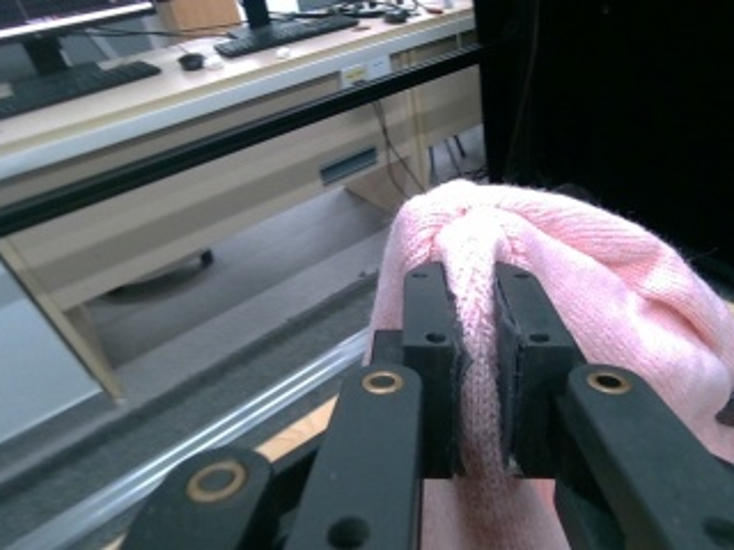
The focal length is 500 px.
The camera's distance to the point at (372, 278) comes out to 171 cm.
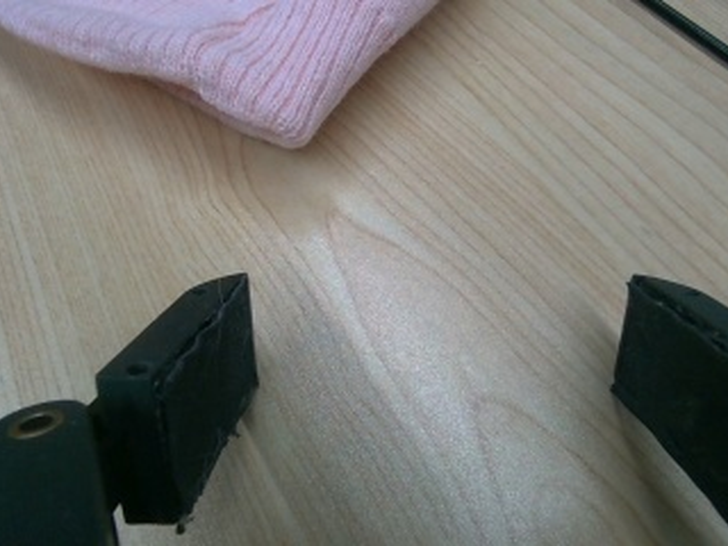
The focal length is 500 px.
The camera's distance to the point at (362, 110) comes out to 14 cm.
